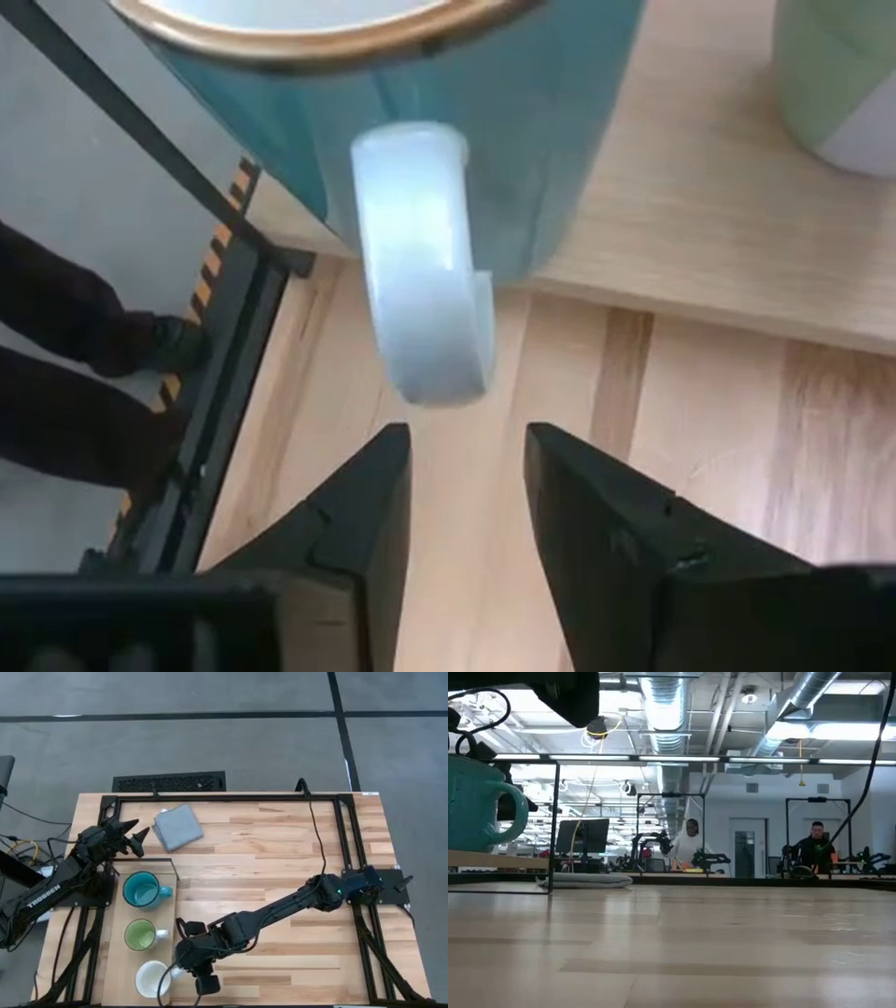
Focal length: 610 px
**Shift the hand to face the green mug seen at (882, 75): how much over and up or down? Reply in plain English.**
The lateral and vertical move bringing the gripper in line with the green mug seen at (882, 75) is 9.1 cm to the right and 6.4 cm up.

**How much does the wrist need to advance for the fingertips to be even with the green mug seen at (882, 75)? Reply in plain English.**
Only counting the approach direction, the green mug seen at (882, 75) is forward of the fingertip plane by 4.5 cm.

